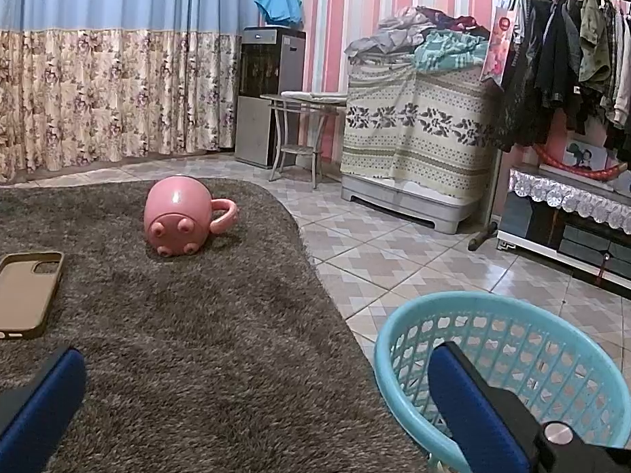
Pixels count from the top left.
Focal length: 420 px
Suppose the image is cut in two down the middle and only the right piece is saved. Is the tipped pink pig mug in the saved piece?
no
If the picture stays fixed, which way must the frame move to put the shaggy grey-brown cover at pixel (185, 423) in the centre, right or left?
left
